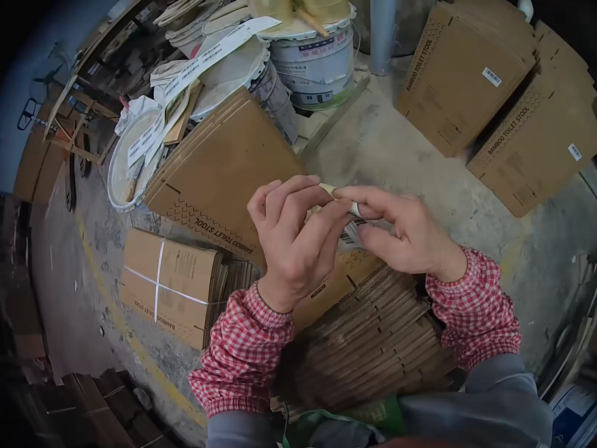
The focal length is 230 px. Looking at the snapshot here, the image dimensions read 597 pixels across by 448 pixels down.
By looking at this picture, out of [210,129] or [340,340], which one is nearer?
[340,340]

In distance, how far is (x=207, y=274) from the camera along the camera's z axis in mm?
624

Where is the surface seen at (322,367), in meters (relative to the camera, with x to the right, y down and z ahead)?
(0.033, 0.236, 0.324)

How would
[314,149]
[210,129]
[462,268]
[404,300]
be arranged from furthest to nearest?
[314,149] > [210,129] > [404,300] > [462,268]

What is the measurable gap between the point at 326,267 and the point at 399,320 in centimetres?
19.0

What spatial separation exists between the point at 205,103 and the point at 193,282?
498 millimetres

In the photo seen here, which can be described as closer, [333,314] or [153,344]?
[333,314]

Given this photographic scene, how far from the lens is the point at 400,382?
0.28 metres

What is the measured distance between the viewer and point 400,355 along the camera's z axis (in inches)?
11.72

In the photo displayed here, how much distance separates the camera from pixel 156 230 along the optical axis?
1.04m

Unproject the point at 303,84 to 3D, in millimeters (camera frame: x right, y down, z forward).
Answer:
(5, -443, 630)

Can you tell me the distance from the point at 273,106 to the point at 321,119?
0.26 metres

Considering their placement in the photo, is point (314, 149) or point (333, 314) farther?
point (314, 149)

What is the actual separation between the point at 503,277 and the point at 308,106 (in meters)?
0.99

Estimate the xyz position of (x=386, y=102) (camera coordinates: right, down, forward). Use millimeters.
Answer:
(358, -516, 816)

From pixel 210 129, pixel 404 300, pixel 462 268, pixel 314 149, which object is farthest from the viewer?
pixel 314 149

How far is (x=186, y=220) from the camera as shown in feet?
1.70

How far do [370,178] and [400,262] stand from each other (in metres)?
0.67

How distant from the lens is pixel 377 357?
0.30m

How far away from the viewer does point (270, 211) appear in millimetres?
204

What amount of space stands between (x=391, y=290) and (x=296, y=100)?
28.10 inches

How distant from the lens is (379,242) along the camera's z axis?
0.606 ft

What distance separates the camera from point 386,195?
19.0 centimetres
